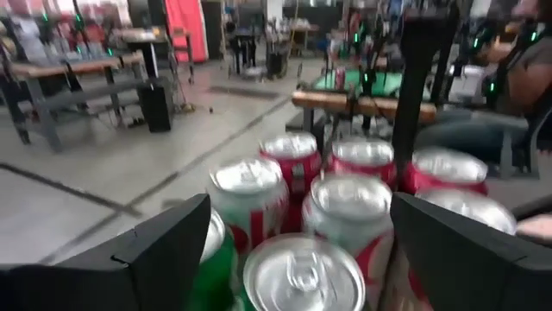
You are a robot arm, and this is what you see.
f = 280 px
The straight-line distance between the gripper tips and the green can at (x=216, y=282) is 7.1 centimetres.
The sideways correction needed to align the end effector with the red can at (x=360, y=156) is 6.3 centimetres right.
Straight-line range from the fingertips to the white canned beverage at (x=302, y=272): 4.1 centimetres.
The camera's distance to the red can at (x=360, y=156) comes out to 24.6 centimetres.
